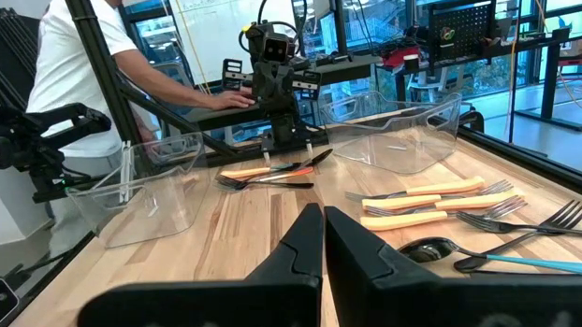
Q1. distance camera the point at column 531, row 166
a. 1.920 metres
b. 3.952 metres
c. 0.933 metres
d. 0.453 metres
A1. d.

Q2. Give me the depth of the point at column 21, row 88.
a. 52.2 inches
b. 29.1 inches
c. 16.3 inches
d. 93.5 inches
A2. d.

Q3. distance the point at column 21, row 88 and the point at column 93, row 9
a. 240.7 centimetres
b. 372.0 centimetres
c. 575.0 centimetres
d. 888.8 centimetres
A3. a.

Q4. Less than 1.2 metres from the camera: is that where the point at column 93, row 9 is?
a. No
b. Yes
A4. b.

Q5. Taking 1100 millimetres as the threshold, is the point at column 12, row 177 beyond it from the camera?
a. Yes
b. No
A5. a.

